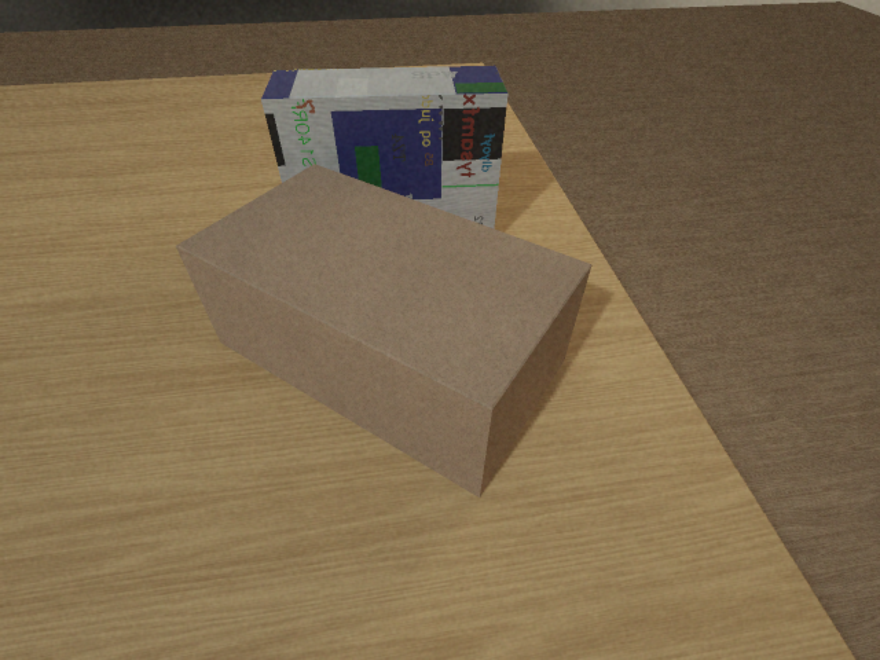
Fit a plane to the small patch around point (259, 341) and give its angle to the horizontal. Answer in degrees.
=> 90
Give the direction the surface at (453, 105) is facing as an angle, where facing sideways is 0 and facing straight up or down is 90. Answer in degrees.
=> 0
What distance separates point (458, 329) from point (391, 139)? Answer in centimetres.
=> 17
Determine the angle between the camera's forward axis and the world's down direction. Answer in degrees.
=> 44
